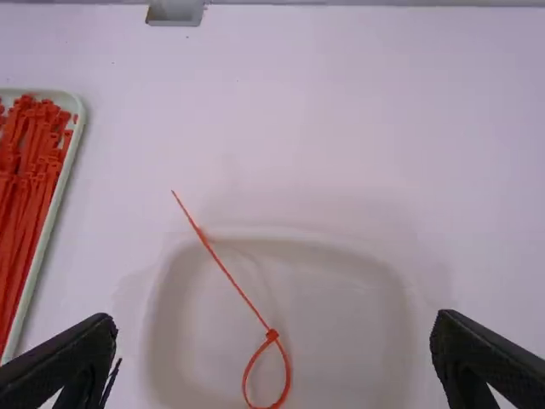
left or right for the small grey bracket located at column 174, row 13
left

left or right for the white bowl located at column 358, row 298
right

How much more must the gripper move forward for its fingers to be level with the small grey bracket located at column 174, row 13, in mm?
around 362 mm

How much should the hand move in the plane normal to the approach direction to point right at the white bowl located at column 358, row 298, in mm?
64 mm to the right, 103 mm down

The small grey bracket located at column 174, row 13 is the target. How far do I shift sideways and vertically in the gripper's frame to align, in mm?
114 mm to the left, 108 mm up

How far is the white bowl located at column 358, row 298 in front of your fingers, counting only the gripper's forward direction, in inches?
around 5.2 in

